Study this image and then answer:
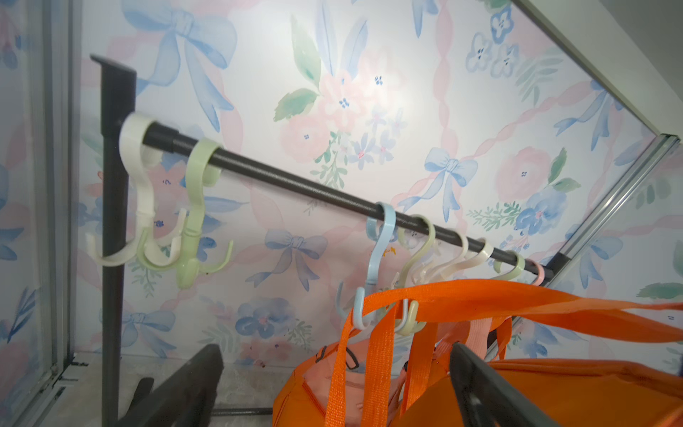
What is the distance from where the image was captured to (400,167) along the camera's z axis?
52.6 centimetres

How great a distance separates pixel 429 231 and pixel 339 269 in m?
0.349

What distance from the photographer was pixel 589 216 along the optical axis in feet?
2.306

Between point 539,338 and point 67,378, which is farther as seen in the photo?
point 539,338

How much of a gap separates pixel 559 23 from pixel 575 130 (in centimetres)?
24.2

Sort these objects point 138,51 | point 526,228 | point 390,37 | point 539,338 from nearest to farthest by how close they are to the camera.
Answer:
point 138,51, point 390,37, point 526,228, point 539,338

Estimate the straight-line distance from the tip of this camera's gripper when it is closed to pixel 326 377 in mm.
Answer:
434

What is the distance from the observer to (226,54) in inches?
14.47

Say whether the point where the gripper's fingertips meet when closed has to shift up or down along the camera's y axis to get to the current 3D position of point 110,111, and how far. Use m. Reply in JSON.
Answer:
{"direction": "up", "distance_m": 0.122}

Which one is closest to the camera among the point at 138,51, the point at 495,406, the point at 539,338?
the point at 495,406

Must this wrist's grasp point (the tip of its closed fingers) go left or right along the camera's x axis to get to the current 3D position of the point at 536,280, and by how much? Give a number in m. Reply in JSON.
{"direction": "right", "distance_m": 0.316}

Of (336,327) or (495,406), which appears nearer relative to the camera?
(495,406)

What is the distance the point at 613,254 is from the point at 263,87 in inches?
38.45

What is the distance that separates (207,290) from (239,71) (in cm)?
43.1

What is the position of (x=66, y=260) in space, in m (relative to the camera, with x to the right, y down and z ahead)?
(-0.487, 0.072, 0.430)

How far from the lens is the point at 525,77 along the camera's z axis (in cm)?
50.1

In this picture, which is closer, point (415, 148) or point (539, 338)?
point (415, 148)

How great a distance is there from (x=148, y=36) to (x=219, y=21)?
3.86 inches

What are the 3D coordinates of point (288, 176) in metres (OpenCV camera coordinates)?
(-0.046, -0.037, 0.228)

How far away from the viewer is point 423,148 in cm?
52.0

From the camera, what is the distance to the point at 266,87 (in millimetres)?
400

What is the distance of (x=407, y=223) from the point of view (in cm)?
28.5

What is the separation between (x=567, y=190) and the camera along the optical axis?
2.139ft

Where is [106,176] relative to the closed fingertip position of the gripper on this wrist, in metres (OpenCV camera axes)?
(-0.184, -0.082, 0.096)

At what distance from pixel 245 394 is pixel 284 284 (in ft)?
0.893

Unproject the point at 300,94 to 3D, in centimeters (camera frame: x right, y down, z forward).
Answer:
(-6.3, -20.2, 41.7)

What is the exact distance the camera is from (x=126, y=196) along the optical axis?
208 millimetres
